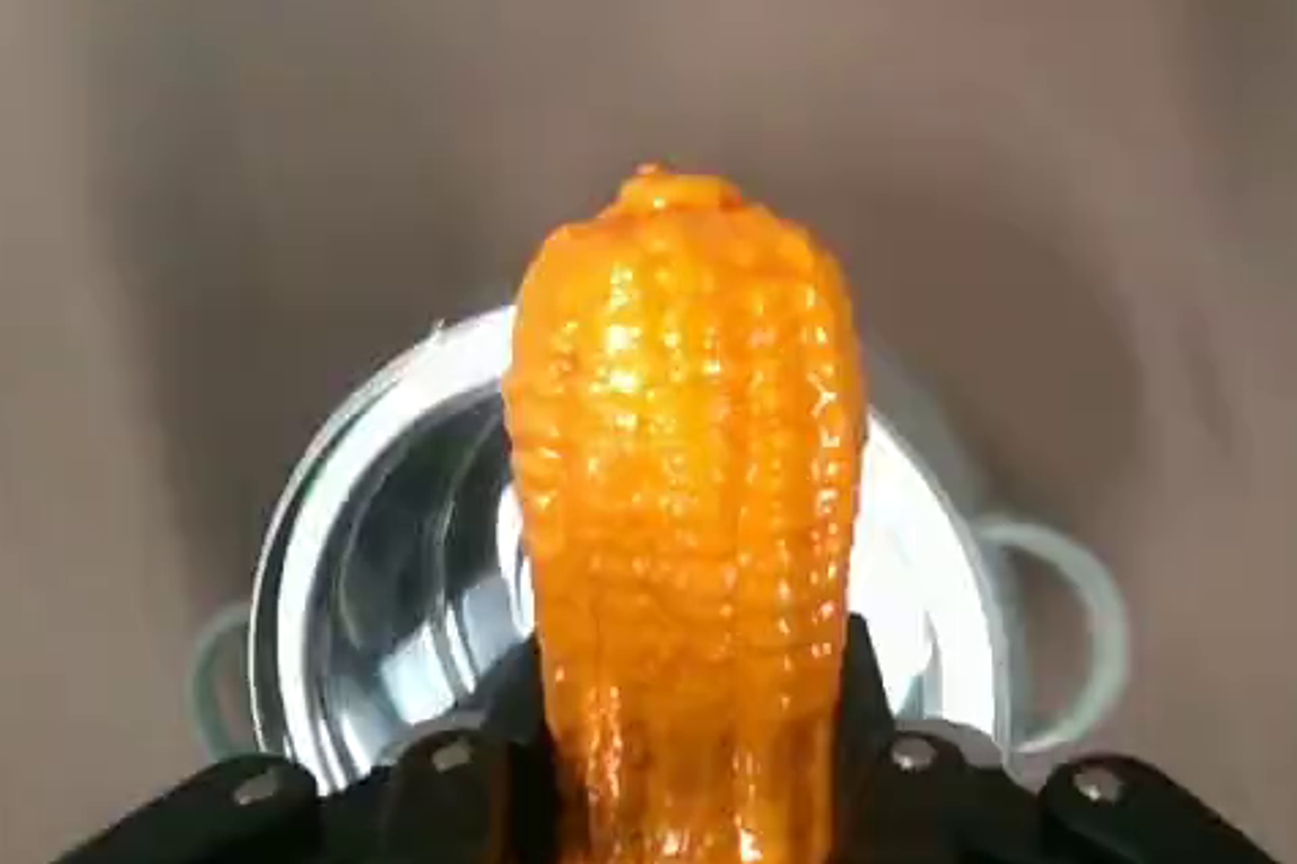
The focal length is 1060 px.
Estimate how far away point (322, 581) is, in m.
0.363
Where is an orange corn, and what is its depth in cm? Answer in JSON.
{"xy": [688, 404], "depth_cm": 10.4}
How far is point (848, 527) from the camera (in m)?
0.116
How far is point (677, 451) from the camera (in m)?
0.104
